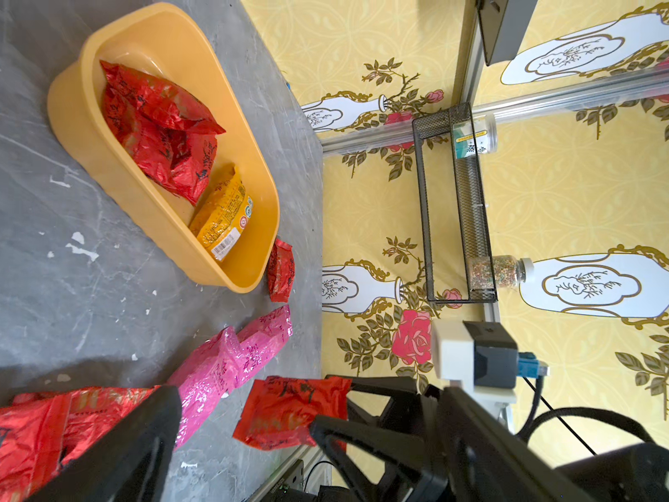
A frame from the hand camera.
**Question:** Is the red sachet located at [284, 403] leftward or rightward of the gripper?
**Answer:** Looks like left.

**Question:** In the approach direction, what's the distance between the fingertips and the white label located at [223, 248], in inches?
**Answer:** Something like 9.3in.

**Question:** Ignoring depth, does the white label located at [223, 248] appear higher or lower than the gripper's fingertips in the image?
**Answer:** The white label located at [223, 248] is higher in the image.

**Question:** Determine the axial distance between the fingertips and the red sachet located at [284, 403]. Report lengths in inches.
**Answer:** 3.5in ahead.

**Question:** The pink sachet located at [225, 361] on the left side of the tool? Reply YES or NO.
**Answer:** YES

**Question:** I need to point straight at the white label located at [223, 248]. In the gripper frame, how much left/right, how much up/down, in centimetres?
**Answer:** Go 9.7cm to the left and 6.9cm down.

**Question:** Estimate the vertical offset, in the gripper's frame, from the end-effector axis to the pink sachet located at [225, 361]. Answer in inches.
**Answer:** It's 6.3in down in the gripper's frame.

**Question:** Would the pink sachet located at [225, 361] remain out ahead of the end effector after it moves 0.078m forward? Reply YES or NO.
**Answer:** YES

